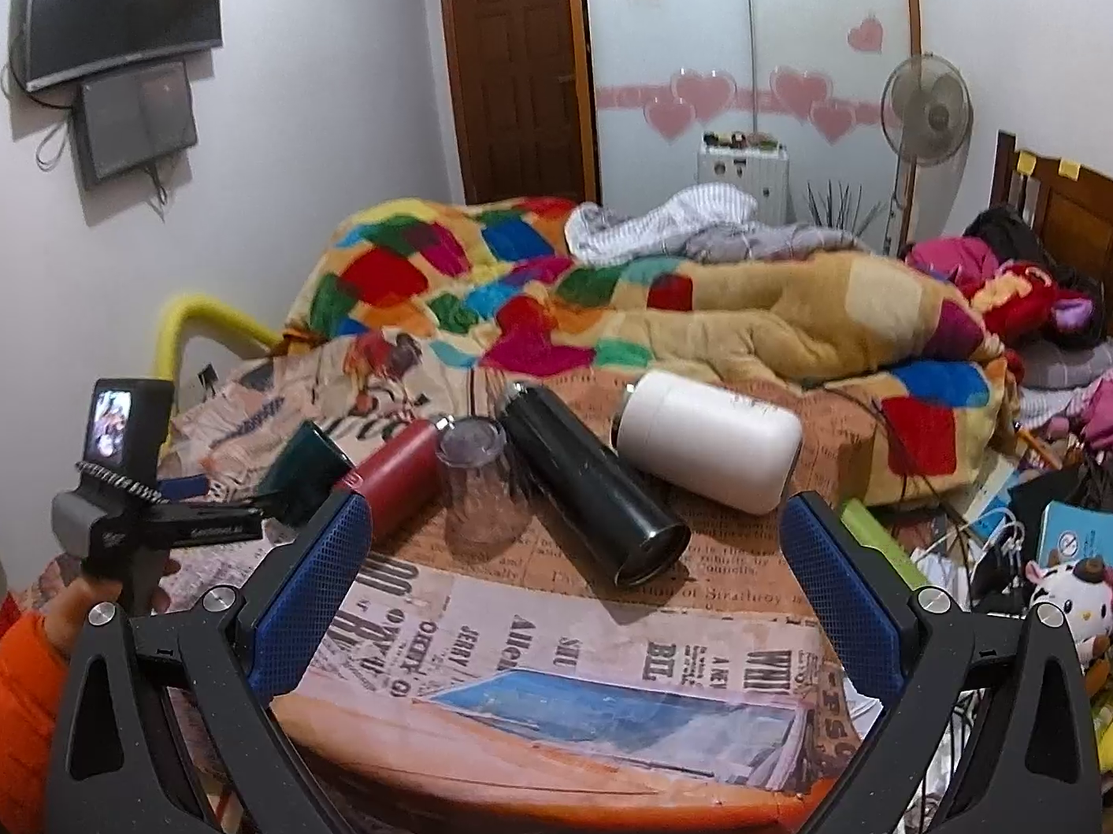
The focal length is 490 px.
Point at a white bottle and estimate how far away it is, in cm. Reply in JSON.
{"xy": [724, 445], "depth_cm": 32.7}
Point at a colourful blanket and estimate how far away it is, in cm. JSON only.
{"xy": [483, 281], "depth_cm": 98.7}
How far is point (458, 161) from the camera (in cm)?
282.6
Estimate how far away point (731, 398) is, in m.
0.35
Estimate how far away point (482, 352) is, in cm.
79.6
